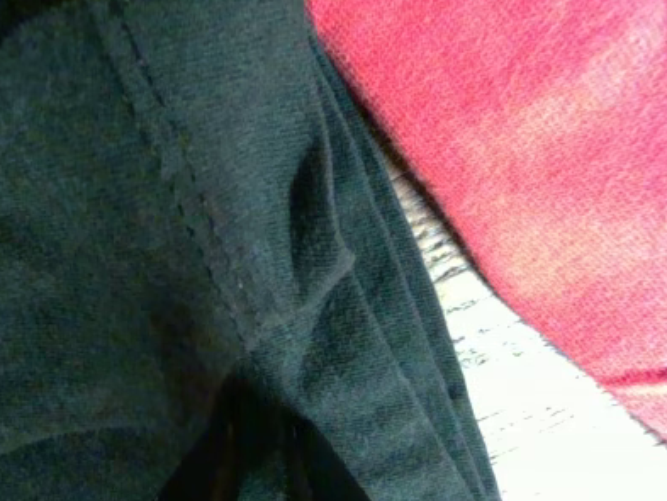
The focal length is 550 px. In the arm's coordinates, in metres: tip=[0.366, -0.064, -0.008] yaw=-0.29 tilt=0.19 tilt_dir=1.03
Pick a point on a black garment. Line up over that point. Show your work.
Black garment: at (77, 291)
Spot straight below the gripper: (257, 450)
Error right in the image ≈ -0.028 m
Error up in the image ≈ 0.029 m
Image right, in the arm's axes = (cos(yaw), sin(yaw)) = (cos(-0.29), sin(-0.29)) = (0.958, -0.286)
Image up, in the arm's axes = (-sin(yaw), cos(yaw)) = (0.286, 0.958)
Move = error right · image right + error up · image up = -0.028 · (0.958, -0.286) + 0.029 · (0.286, 0.958) = (-0.019, 0.036) m
New position = tip + move = (0.366, -0.064) + (-0.019, 0.036) = (0.347, -0.028) m
Distance to move = √((-0.019)² + 0.036²) = 0.041 m
Lined up to begin with (within 0.02 m)? 0.041 ≥ 0.02, so no
